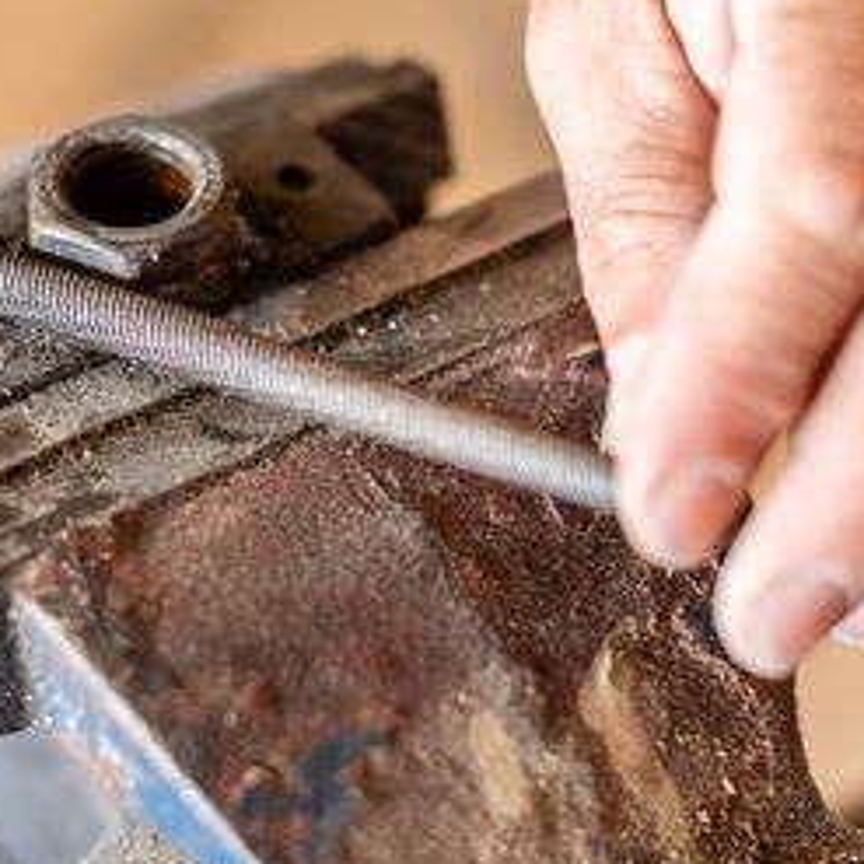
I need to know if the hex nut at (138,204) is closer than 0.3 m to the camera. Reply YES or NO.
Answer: NO.
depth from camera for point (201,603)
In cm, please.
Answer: 36.2
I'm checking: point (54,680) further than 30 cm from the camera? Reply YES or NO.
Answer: YES.
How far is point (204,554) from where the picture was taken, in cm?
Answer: 36.7
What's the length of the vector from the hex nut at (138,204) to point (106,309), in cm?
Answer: 3.2
